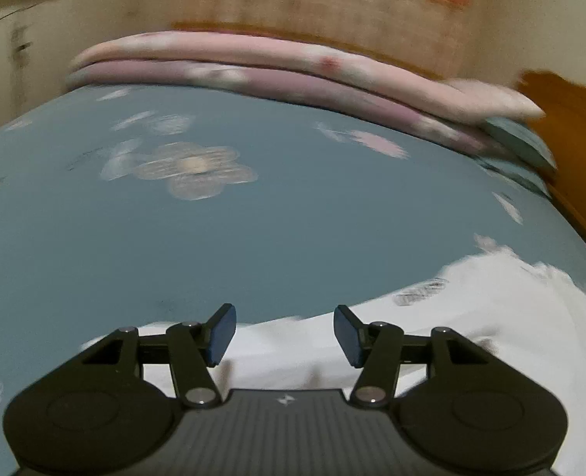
Operator: How far does the camera sit from the point at (392, 21)?
Robot: 1663 millimeters.
Operator: From this vantage point, how far off is the point at (443, 124)?
Robot: 849 millimeters.
Operator: What margin of depth does the point at (268, 213) have over the point at (56, 308)?
Robot: 168 millimeters.
Operator: What depth would a depth sensor at the camera report for the point at (516, 196)?
Robot: 715 millimeters.
Operator: How far away from the viewer does the point at (365, 74) sit?
Robot: 789 millimeters.
Operator: Estimate the camera's range to the point at (148, 69).
Robot: 761 millimeters.
